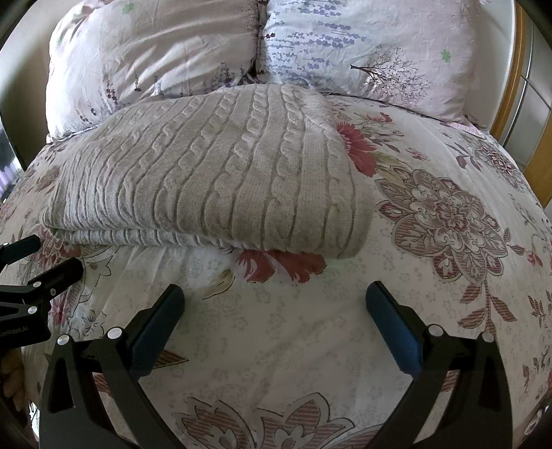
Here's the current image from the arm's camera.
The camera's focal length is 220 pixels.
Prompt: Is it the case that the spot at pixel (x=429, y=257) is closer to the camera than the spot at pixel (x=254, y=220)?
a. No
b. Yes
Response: a. No

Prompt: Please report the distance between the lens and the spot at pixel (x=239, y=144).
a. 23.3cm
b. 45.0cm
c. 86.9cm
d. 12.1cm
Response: d. 12.1cm

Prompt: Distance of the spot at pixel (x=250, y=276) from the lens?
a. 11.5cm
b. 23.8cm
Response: a. 11.5cm

